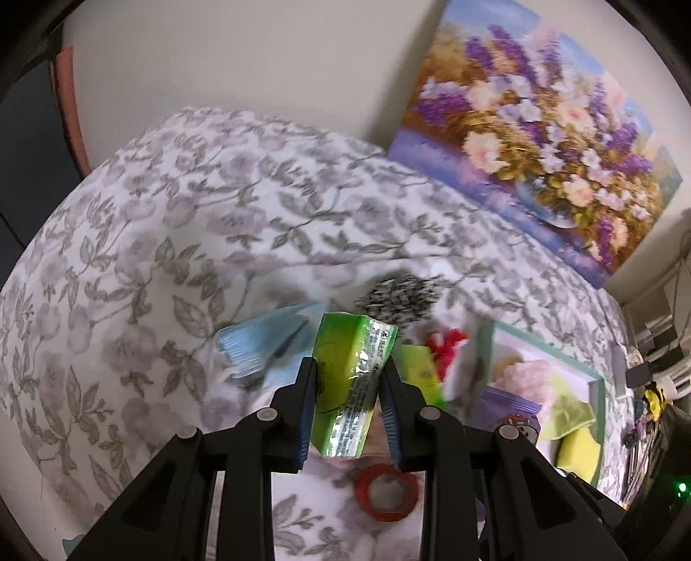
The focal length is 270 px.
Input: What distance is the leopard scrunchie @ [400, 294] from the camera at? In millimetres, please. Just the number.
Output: 254
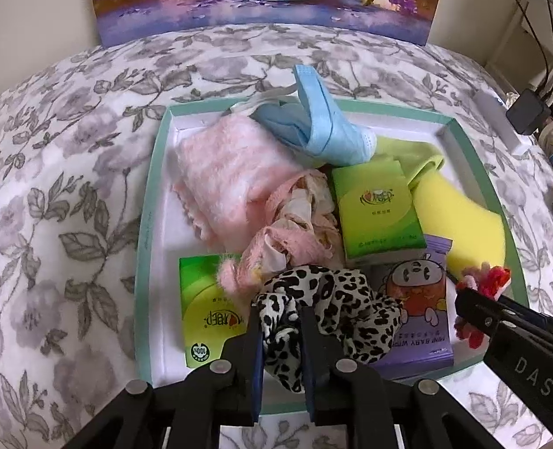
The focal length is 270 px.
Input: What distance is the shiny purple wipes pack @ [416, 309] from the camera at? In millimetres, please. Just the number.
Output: 147
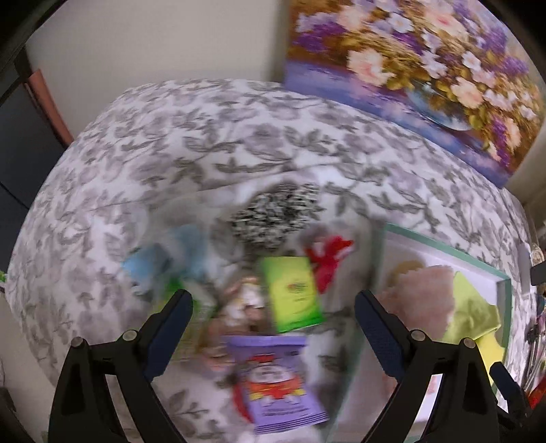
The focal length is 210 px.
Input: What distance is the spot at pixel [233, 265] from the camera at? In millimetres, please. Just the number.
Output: 207
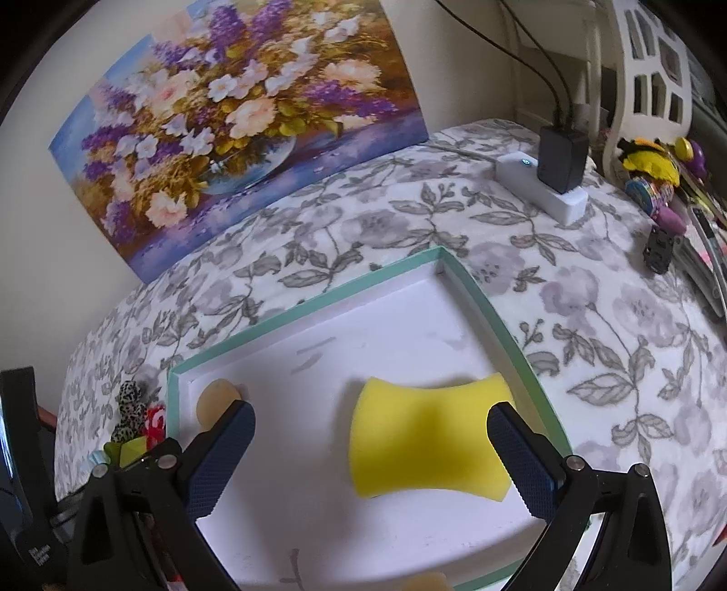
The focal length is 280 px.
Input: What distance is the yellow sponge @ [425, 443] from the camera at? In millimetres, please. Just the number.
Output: 141
